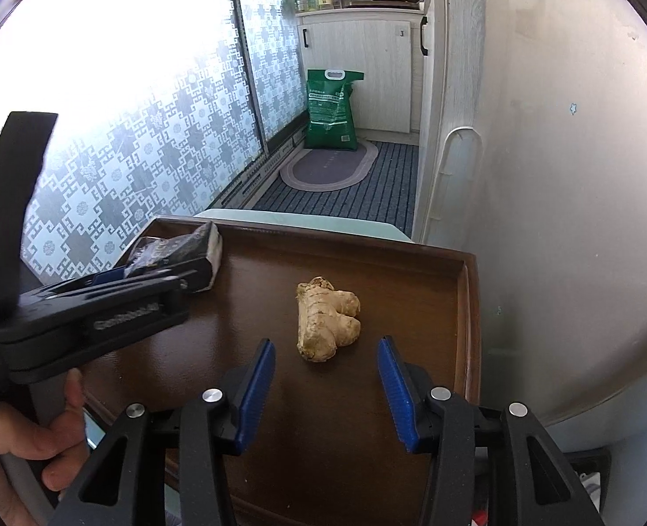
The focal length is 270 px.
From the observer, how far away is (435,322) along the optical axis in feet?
0.471

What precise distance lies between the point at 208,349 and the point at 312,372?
0.210 ft

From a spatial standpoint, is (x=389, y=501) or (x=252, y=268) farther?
(x=252, y=268)

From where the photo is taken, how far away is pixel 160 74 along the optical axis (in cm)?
45.8

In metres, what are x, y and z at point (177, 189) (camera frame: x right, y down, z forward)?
(-0.397, -0.202, 0.644)

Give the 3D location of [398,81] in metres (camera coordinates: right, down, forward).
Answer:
(0.347, -0.851, 1.021)

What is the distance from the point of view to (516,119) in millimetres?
163

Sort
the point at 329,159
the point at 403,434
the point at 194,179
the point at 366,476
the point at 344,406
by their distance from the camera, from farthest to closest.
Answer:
the point at 329,159 > the point at 194,179 > the point at 344,406 > the point at 366,476 > the point at 403,434

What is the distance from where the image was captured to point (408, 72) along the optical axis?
97.1 centimetres

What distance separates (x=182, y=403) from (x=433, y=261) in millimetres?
173

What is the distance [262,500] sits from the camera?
0.087 m

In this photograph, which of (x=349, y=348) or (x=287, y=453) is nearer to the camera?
(x=287, y=453)

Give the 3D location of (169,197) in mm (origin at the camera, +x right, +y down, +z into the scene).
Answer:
(-409, -178, 622)

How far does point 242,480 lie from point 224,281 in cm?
12.7

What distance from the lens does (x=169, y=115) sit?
1.765 ft

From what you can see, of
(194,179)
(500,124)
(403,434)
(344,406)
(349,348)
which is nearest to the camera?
(403,434)

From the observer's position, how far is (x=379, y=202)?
37.28 inches

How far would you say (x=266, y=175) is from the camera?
3.450 feet

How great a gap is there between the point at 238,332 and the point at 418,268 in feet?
0.387

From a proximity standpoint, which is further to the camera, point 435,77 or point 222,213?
point 435,77

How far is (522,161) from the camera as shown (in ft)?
0.526

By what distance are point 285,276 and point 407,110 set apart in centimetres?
128.7

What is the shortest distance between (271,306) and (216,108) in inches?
31.41
